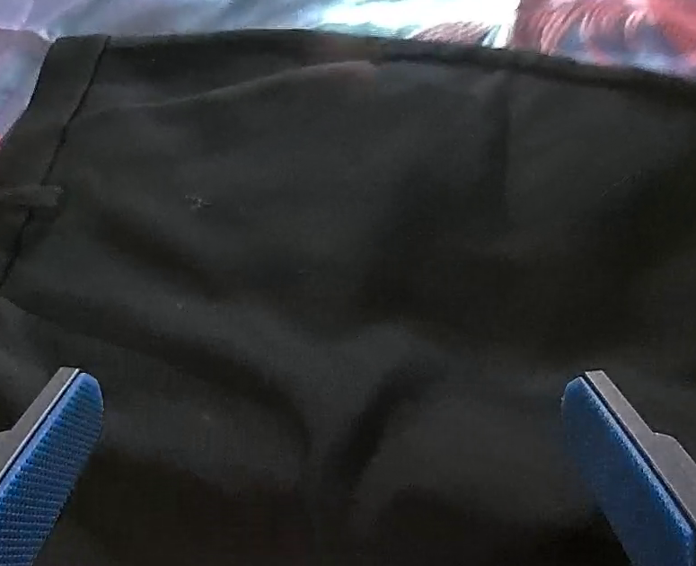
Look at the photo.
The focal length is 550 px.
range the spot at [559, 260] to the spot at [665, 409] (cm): 6.2
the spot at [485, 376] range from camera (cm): 15.0
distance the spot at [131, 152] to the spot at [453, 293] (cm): 13.5
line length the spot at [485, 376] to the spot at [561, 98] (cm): 13.6
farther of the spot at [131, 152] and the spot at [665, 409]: spot at [131, 152]
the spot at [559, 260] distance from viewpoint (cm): 17.8
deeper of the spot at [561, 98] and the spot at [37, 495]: spot at [561, 98]
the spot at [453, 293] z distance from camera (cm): 17.1
